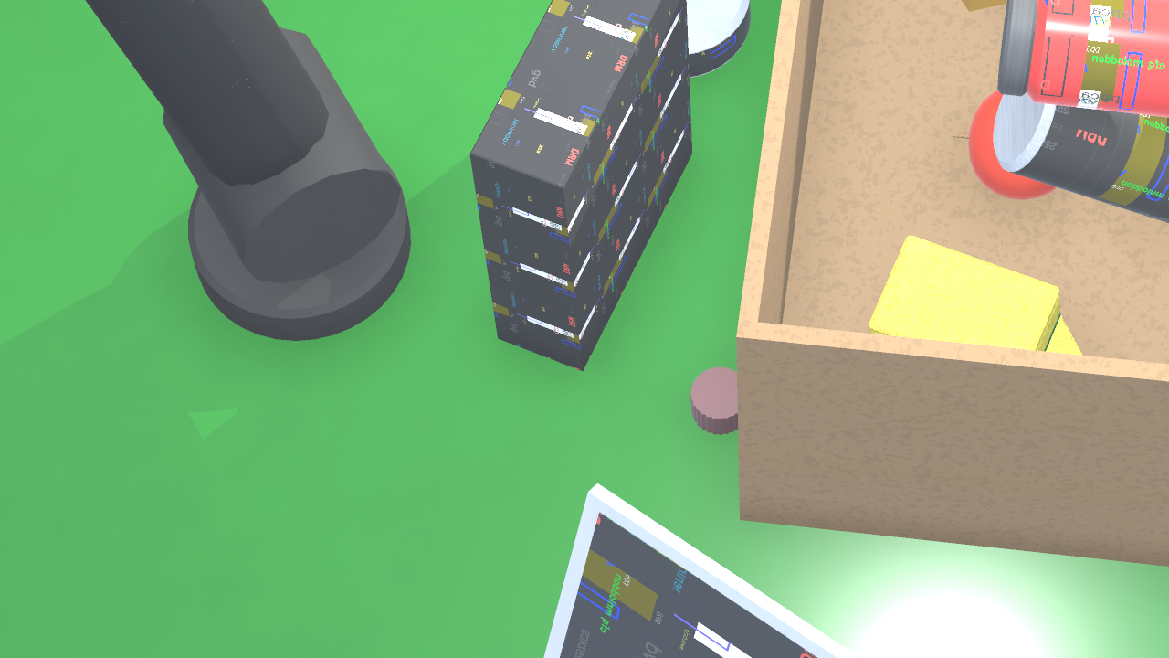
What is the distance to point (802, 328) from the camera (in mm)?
1722

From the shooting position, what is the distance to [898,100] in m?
2.032

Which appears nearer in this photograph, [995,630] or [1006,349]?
[1006,349]

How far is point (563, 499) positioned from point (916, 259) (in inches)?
9.29

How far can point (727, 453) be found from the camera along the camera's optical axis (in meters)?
1.935

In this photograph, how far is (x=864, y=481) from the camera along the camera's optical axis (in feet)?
6.066

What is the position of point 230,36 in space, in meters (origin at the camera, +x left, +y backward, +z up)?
(0.177, -1.735, 0.146)

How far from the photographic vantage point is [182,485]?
1.942 m

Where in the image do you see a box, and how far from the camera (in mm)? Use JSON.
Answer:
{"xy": [581, 167], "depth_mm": 1797}

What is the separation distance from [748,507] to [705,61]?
0.944 feet

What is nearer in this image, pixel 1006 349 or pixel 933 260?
pixel 1006 349

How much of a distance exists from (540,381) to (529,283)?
87 millimetres

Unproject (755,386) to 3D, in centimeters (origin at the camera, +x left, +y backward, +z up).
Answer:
(-8.7, -176.7, -2.9)

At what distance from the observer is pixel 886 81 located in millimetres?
2038

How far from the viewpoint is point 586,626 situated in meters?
1.770

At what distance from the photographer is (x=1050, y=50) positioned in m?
1.822

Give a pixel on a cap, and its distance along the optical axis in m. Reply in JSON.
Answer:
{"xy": [715, 400], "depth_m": 1.928}

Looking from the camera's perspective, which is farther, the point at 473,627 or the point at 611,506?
the point at 473,627

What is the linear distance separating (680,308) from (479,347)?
0.383ft
